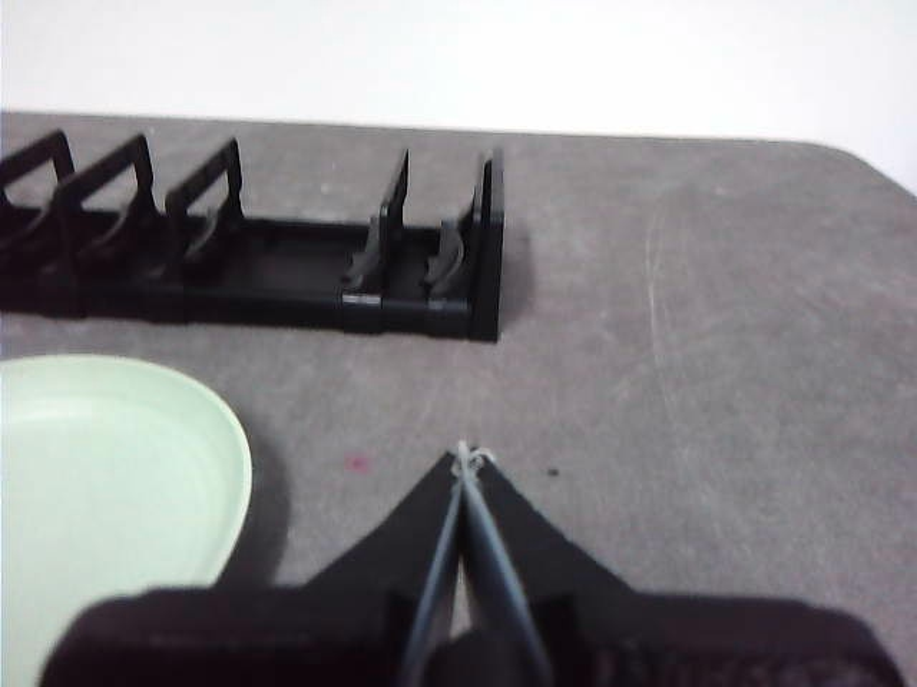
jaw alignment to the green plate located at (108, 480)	155 millimeters to the left, then 84 millimeters down.
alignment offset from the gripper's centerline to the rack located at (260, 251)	148 millimeters to the left, then 34 millimeters down.
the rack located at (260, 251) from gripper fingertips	370 millimeters.
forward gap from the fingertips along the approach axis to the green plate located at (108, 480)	124 millimeters.
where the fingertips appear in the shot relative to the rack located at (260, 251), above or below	Below.
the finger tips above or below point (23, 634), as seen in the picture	Above.
